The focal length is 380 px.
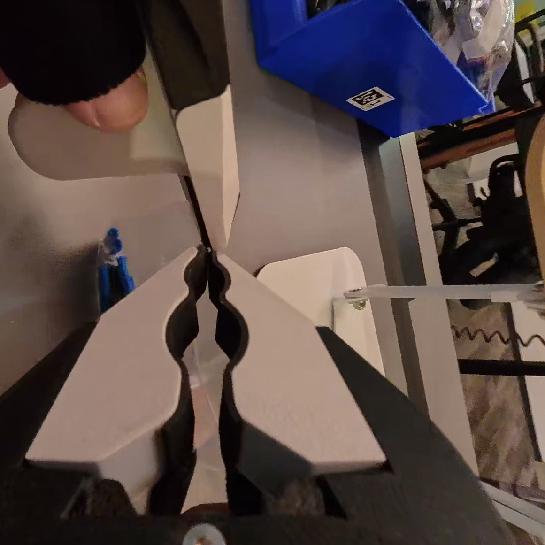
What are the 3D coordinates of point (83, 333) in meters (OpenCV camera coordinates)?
(-0.046, 0.015, 0.083)

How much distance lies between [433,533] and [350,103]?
39.9 centimetres

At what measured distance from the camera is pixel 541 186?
0.624 feet

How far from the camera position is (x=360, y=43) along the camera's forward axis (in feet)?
0.960

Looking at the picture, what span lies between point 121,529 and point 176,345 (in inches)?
2.02

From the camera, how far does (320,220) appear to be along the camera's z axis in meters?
0.352

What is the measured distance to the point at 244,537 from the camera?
0.049 m

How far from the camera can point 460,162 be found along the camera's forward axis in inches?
142.29

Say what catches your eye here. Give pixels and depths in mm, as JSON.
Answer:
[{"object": "small parts bag", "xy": [201, 375], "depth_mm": 215}, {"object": "blue bin", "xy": [367, 56], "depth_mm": 312}]

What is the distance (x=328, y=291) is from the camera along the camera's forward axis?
33.5cm

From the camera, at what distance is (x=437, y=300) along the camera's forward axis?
1.837 ft

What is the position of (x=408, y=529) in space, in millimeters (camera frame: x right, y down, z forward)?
(19, 38, 58)

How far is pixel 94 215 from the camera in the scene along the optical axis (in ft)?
0.583
